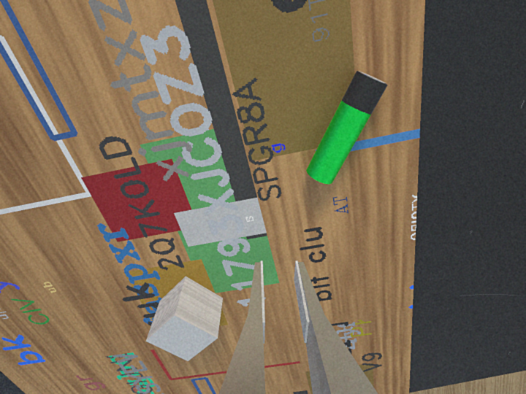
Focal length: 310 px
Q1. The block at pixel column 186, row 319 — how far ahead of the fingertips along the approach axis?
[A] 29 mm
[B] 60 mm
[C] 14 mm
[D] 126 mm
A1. A

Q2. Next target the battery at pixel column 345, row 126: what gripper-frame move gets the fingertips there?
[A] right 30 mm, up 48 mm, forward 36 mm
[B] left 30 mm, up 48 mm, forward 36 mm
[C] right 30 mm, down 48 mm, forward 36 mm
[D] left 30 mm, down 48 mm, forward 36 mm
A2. A

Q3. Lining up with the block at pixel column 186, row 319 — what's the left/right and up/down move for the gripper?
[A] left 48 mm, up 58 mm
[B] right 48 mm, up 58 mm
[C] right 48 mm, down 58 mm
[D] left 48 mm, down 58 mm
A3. D

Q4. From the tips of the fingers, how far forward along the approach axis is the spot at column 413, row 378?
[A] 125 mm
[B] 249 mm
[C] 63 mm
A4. C

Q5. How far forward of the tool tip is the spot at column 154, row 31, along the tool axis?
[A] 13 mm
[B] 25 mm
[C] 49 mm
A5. C

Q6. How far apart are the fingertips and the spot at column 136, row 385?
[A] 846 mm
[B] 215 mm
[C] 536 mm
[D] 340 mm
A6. B

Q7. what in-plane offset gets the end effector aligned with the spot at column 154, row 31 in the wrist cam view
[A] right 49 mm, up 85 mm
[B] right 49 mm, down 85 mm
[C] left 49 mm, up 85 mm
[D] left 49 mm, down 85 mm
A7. C

